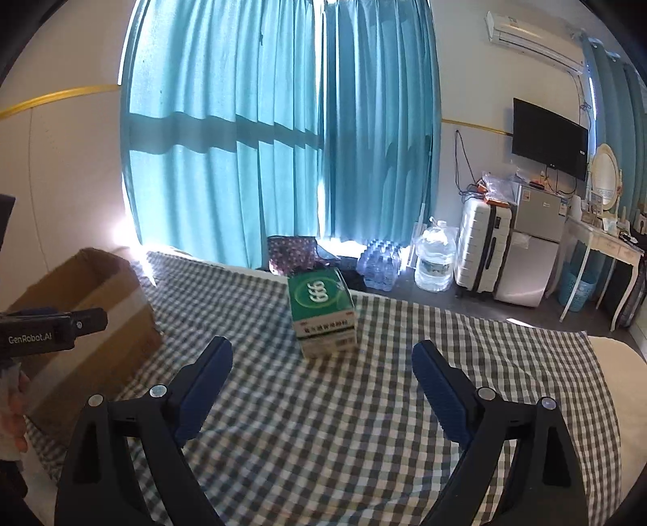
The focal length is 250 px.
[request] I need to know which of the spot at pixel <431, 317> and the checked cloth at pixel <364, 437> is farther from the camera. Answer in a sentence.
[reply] Of the pair the spot at pixel <431, 317> and the checked cloth at pixel <364, 437>, the one farther out is the spot at pixel <431, 317>.
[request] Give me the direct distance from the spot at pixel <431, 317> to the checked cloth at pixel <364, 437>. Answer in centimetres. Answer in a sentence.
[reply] The distance separating the spot at pixel <431, 317> and the checked cloth at pixel <364, 437> is roughly 20.9 centimetres.
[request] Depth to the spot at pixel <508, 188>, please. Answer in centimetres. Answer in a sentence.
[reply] The camera is separated from the spot at pixel <508, 188> by 116.8 centimetres.
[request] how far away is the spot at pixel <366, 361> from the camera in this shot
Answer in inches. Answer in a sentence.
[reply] Along the camera's viewing axis, the spot at pixel <366, 361> is 11.8 inches out.
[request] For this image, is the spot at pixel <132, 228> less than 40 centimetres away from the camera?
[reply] no
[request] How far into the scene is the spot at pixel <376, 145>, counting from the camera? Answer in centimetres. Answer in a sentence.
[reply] The spot at pixel <376, 145> has a depth from the camera of 170.0 centimetres.
